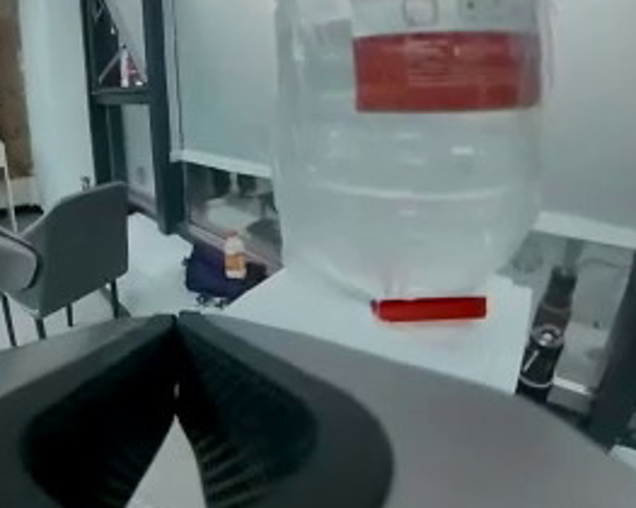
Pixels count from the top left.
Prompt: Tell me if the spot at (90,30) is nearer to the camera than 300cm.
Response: yes

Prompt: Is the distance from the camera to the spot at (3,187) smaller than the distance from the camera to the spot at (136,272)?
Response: no

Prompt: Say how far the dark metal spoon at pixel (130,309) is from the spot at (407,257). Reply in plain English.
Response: I can't find the dark metal spoon in this picture.

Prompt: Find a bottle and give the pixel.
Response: (419,44)

